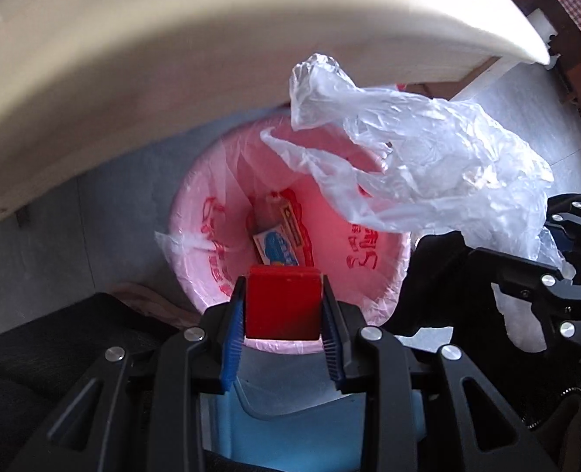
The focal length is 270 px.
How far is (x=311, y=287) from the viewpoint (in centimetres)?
10.6

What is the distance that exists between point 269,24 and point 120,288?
52.8 centimetres

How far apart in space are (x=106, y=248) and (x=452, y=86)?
69.1cm

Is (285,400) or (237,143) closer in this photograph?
(237,143)

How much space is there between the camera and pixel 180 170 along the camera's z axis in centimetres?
53.0

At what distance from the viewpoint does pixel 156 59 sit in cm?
8.5

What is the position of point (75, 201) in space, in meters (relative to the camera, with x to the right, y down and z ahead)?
(-0.504, -0.072, 0.476)

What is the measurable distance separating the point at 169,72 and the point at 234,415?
1.416 ft

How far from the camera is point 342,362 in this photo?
72 millimetres

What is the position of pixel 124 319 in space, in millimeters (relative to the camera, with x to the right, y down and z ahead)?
(-211, 110, 285)

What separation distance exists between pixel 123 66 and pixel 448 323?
454 millimetres

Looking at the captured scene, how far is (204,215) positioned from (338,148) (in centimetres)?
18.9

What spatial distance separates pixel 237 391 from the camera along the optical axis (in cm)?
41.9

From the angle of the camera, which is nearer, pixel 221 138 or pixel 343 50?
pixel 343 50

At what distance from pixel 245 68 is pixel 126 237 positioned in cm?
51.0

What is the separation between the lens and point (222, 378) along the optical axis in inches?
2.62

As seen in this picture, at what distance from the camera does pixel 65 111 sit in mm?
80

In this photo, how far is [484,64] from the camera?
196 mm

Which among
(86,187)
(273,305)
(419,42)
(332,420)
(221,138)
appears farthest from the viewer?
(86,187)

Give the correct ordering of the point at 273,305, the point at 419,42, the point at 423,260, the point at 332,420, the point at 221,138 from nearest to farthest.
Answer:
1. the point at 273,305
2. the point at 419,42
3. the point at 221,138
4. the point at 332,420
5. the point at 423,260

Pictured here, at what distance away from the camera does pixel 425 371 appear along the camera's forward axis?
0.213 ft

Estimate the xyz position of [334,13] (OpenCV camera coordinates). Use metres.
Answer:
(0.022, -0.104, 0.093)

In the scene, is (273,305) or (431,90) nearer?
(273,305)
